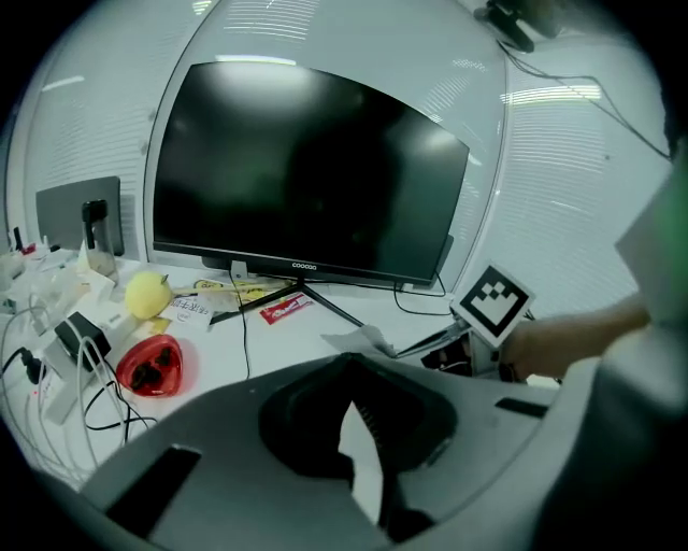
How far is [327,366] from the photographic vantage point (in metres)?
0.084

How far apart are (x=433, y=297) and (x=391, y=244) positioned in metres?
0.425

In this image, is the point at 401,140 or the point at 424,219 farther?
the point at 424,219

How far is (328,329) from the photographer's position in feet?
1.026

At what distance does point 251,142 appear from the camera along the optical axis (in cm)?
18.8

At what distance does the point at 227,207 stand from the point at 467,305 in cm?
34.9

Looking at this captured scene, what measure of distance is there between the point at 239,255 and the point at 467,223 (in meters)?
0.807

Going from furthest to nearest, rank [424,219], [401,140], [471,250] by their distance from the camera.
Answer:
[471,250]
[424,219]
[401,140]

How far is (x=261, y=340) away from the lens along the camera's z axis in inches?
9.57

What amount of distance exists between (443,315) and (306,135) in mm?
595

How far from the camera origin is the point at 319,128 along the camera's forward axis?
0.205 metres

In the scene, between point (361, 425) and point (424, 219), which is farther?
point (424, 219)

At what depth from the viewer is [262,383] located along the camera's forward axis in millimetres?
60

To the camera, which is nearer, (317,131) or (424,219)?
(317,131)

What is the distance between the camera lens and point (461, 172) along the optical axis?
290 millimetres

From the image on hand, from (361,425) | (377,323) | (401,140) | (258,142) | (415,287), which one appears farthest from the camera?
(415,287)

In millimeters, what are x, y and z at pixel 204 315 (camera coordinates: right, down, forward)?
(-244, 69, 224)

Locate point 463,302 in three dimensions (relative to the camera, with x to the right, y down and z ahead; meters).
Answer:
(0.115, 0.026, 0.137)

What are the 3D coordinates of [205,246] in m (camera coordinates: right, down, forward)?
(-0.243, -0.050, 0.229)

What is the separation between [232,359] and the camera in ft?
0.633

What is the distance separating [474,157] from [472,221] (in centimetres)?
27.1

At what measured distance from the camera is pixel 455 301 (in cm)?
14.3

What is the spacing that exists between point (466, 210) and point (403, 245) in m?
0.491
